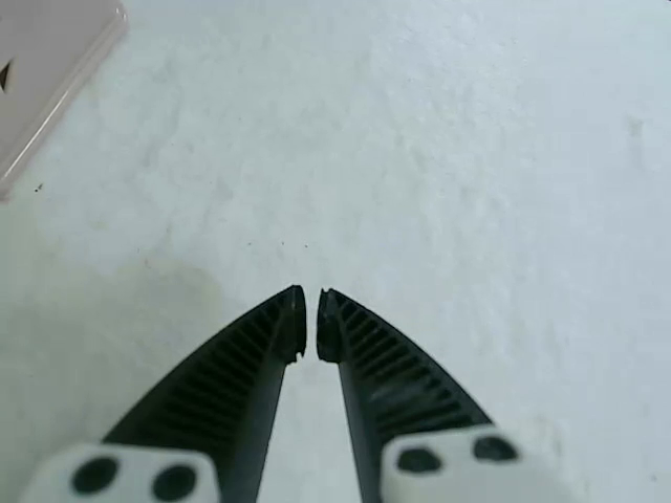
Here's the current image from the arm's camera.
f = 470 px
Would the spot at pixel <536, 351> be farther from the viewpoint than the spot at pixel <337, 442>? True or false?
True.

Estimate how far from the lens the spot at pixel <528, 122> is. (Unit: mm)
290

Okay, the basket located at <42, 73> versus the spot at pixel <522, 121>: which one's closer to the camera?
basket located at <42, 73>

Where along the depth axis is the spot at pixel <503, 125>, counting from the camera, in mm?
282

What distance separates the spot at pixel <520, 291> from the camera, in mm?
232

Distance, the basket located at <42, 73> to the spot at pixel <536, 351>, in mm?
246

